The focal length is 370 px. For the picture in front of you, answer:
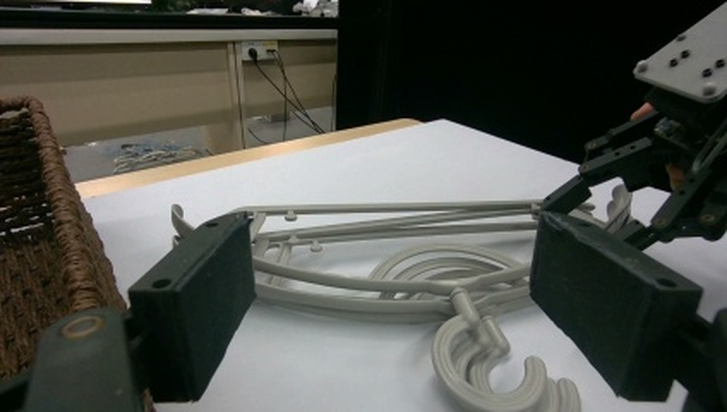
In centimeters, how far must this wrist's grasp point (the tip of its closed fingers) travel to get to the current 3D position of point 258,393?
16.4

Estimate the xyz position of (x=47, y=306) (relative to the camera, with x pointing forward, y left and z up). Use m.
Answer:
(0.265, 0.227, -0.072)

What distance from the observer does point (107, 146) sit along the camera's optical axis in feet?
7.02

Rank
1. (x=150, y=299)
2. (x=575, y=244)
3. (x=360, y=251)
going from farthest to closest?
(x=360, y=251) > (x=575, y=244) > (x=150, y=299)

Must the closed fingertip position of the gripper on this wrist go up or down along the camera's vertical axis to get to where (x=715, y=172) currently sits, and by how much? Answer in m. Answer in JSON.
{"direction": "up", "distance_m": 0.028}

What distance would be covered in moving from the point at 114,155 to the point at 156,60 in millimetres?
891

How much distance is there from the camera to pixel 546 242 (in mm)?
96

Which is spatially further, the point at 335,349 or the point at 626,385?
the point at 335,349

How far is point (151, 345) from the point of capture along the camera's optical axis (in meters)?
0.07

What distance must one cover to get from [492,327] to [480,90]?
42.48 inches

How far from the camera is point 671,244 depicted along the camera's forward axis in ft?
1.28

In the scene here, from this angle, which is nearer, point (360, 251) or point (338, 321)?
point (338, 321)

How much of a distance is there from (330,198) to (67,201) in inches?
11.20

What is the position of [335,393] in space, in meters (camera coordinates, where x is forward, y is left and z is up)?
(0.222, 0.017, -0.112)

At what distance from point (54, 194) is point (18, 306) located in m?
0.15

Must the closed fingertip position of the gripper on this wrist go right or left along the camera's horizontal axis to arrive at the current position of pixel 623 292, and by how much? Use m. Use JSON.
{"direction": "right", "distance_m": 0.041}

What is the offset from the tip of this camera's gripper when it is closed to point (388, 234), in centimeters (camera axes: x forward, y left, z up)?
(22.2, -1.2, -1.8)

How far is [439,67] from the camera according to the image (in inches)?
51.78

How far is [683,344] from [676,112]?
0.25 metres

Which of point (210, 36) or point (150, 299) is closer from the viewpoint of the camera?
point (150, 299)

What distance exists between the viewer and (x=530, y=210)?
35.4cm

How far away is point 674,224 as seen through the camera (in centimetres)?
23.2

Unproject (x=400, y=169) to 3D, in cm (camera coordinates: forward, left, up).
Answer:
(52.3, -5.1, 5.2)

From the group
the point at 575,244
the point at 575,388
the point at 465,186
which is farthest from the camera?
the point at 465,186

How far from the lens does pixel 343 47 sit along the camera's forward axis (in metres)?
1.45

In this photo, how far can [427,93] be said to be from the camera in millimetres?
1391

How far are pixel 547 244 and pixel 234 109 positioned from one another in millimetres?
1790
